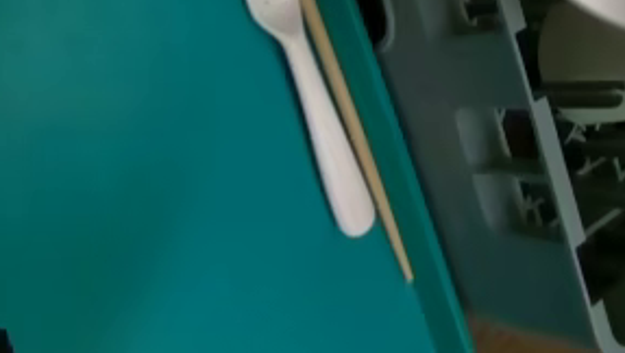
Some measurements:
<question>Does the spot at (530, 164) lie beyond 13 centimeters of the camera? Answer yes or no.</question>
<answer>Yes.</answer>
